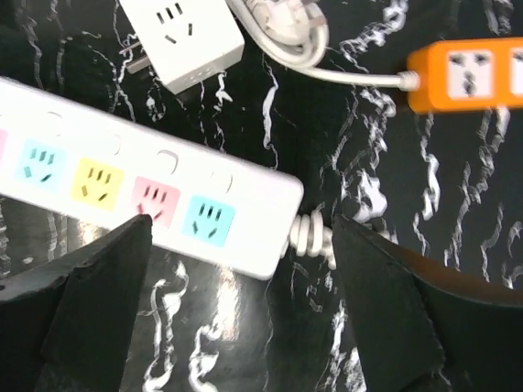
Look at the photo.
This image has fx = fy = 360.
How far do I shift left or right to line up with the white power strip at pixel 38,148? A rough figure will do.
14 cm to the left
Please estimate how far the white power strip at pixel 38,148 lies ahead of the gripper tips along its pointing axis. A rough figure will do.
~10 cm
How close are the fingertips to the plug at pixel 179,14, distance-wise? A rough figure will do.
~14 cm
